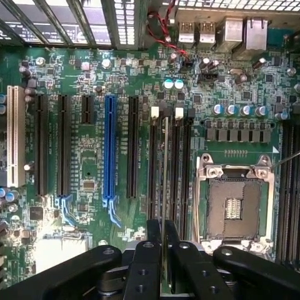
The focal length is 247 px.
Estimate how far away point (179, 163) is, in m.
0.225
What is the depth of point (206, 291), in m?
0.074
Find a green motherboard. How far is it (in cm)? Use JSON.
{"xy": [86, 69], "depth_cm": 21.9}
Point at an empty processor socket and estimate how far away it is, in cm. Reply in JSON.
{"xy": [234, 206], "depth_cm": 23.0}
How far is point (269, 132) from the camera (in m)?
0.222
